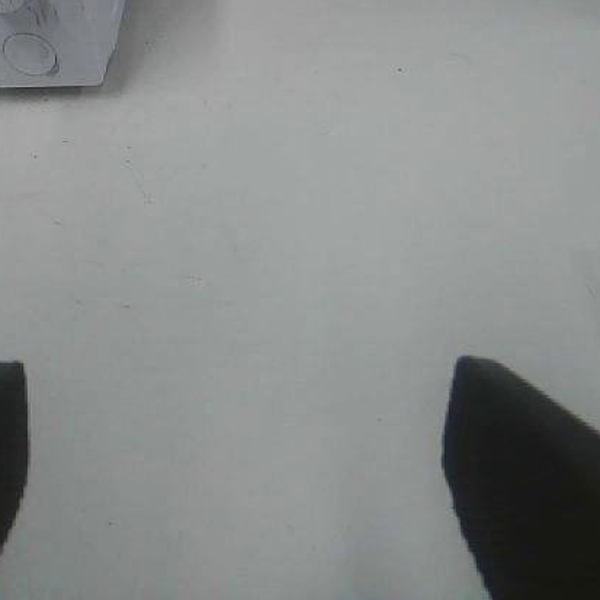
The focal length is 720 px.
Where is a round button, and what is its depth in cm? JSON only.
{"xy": [28, 54], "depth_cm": 50.5}
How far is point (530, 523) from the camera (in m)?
0.09
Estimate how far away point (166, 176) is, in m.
0.49
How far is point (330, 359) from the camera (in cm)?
39.6
